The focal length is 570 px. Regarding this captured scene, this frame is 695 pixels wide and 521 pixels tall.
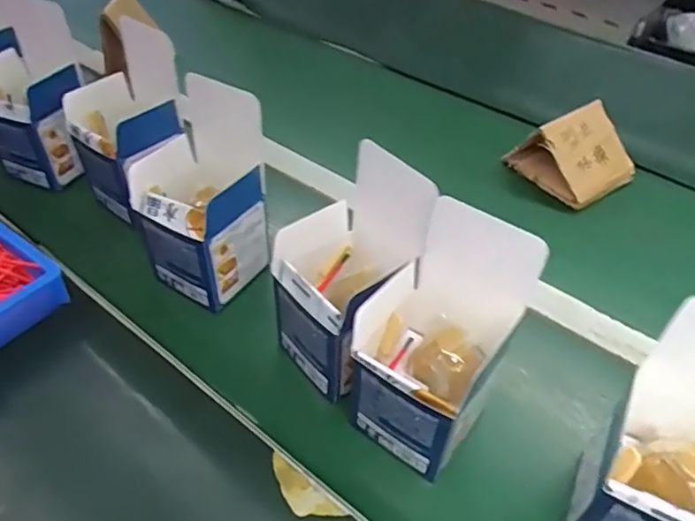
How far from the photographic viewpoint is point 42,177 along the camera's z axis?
0.630 meters

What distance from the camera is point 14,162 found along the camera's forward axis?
618 millimetres

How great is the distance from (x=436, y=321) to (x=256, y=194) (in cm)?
19.3

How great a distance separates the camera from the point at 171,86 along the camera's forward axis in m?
0.725

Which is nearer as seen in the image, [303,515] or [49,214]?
[303,515]

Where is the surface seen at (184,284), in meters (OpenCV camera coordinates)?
(-0.148, 0.022, 0.517)

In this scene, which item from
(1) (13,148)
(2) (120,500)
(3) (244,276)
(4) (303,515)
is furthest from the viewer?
(1) (13,148)

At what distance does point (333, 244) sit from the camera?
0.467 metres

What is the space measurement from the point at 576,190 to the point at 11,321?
58.2cm

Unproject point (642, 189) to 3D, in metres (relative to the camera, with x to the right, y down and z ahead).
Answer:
(0.337, -0.081, 0.652)

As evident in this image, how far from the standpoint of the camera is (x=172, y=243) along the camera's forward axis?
484mm

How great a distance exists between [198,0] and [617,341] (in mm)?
838

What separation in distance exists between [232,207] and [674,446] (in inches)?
14.41

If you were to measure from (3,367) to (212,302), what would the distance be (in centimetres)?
18.0

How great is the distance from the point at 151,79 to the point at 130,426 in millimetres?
446

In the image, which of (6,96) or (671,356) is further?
(6,96)

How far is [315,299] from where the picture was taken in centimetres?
42.9

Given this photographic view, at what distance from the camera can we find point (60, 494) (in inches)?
17.98

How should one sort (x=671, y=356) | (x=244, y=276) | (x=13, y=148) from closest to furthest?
1. (x=671, y=356)
2. (x=244, y=276)
3. (x=13, y=148)

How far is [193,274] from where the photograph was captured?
0.497 metres

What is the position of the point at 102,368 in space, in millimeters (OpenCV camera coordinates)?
(-210, 93, 489)

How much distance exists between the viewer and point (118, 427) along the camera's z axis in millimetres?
473

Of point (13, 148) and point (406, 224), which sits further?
point (13, 148)
